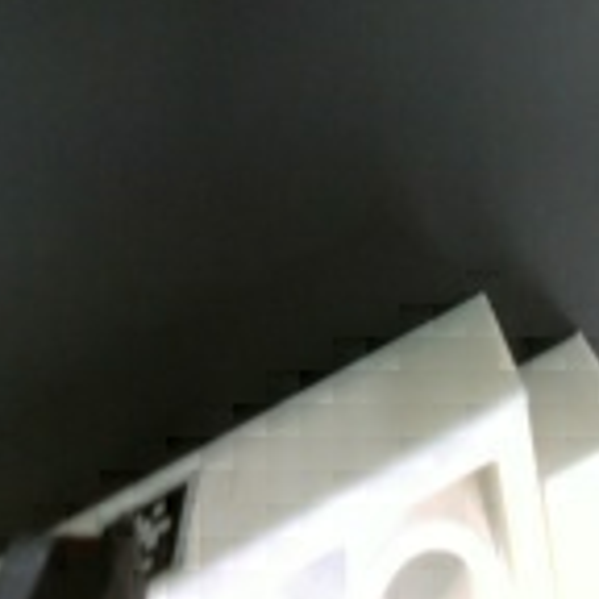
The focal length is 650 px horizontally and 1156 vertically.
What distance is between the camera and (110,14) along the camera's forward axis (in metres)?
0.142

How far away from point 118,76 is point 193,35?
0.017 m

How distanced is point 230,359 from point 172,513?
0.075 ft

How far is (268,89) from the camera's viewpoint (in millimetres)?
144

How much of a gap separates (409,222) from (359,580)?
0.046 metres

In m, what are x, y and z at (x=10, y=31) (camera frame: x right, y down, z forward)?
(-0.060, -0.032, 0.143)

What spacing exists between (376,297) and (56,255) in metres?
0.071

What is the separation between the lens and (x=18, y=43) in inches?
5.64

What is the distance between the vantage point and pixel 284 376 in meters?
0.156

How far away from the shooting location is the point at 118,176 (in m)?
0.148

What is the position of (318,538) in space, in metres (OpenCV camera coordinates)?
(0.004, 0.026, 0.132)

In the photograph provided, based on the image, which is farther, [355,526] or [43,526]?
[43,526]

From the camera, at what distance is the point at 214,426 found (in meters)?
0.158

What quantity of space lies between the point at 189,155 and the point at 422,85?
0.171 ft

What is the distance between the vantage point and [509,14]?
140 millimetres

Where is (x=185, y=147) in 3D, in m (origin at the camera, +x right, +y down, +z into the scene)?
(-0.025, -0.019, 0.147)

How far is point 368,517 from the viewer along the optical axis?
0.131 metres

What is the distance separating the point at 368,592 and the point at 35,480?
3.12 inches

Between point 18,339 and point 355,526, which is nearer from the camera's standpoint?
point 355,526

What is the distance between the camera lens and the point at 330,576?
6.42 inches

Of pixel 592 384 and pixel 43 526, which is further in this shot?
pixel 43 526
